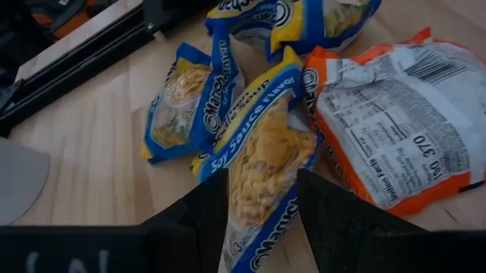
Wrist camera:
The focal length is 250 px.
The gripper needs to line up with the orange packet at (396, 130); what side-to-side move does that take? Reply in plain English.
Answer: Approximately 7.3 centimeters right.
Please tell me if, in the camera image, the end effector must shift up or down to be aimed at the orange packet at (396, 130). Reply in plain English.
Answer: The gripper should go up.
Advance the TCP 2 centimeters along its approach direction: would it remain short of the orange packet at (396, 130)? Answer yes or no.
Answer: Yes.
